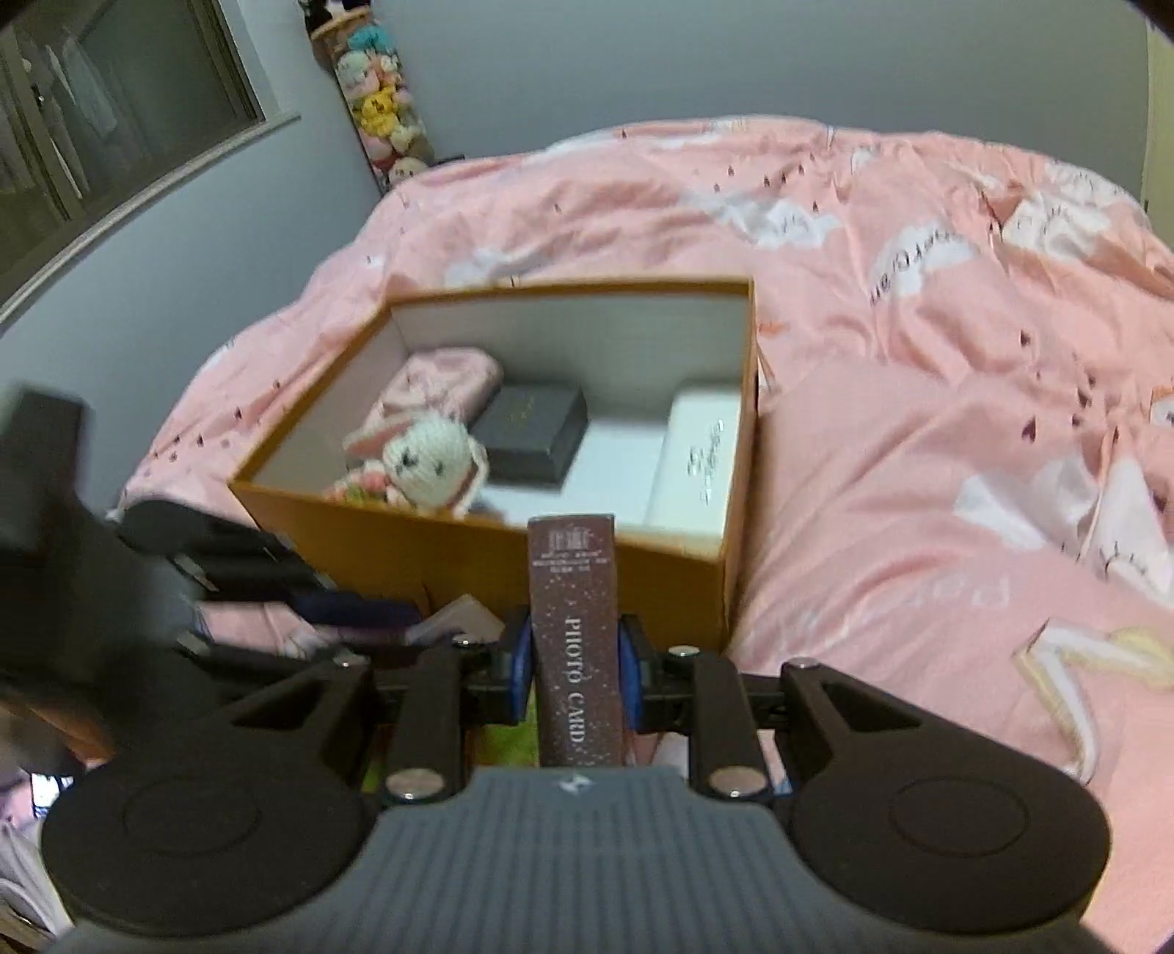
- Imagine sliding the pink pouch at pixel x=454, y=382 to where the orange-rimmed cardboard box at pixel x=629, y=343 is: how far left/right, up/down and forward/back does it go, by the camera's axes? I need it in millimeters.
- 133 mm to the right, 23 mm up, 25 mm back
- I need the orange-rimmed cardboard box at pixel x=629, y=343 at the white knitted plush. Do I move it left or right in the picture?
- left
- Does the white knitted plush have a width above 90 mm? (yes/no)
- no
